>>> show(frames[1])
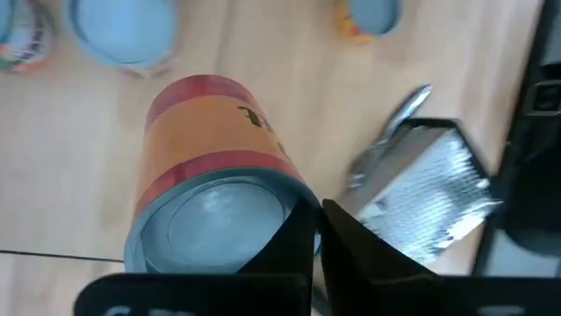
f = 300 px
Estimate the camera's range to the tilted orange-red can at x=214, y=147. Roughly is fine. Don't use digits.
Four inches
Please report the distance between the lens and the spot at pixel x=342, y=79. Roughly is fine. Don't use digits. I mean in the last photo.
Thirteen inches
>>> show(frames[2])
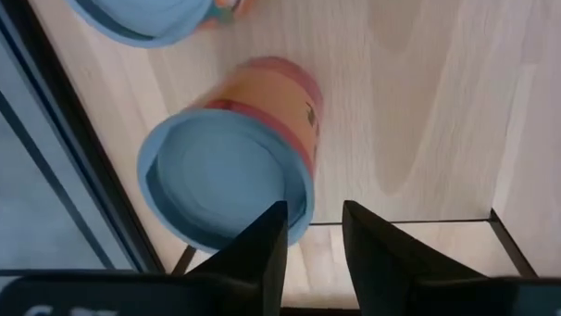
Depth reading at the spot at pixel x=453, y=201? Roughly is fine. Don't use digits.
Seven inches
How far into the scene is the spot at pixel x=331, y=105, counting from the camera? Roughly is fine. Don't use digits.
Seven inches
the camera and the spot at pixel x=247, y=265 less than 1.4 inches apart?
No
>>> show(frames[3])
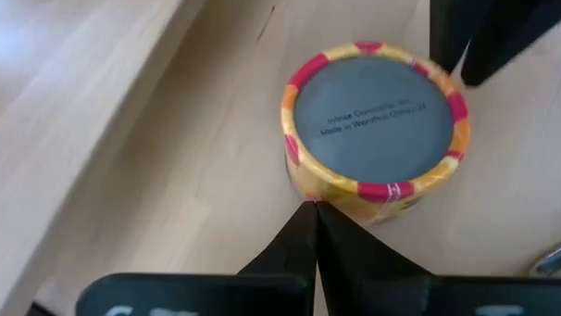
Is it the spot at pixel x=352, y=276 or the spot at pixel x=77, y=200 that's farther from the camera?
The spot at pixel x=77, y=200
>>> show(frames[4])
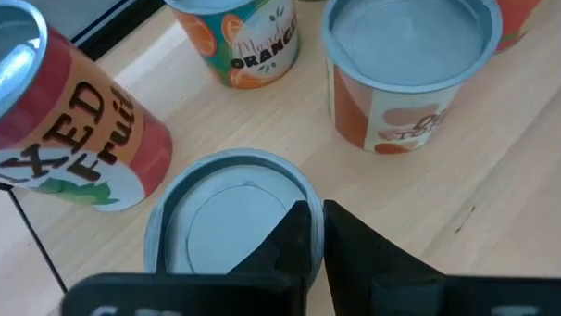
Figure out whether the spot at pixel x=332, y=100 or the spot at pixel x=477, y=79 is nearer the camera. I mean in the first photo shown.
The spot at pixel x=332, y=100
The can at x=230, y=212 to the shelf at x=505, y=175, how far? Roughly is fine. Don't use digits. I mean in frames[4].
Seven inches
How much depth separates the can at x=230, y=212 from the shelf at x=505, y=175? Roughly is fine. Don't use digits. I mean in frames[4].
Three inches
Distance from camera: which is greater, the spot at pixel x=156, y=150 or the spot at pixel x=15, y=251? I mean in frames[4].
The spot at pixel x=15, y=251
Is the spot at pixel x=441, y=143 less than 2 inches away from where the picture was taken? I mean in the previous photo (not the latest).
No
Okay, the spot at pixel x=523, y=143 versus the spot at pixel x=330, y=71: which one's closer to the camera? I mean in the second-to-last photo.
The spot at pixel x=330, y=71
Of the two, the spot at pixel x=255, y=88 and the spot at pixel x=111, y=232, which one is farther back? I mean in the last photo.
The spot at pixel x=255, y=88
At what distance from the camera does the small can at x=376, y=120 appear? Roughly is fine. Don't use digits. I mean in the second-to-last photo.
Four inches
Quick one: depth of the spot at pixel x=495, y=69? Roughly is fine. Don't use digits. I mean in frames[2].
Six inches
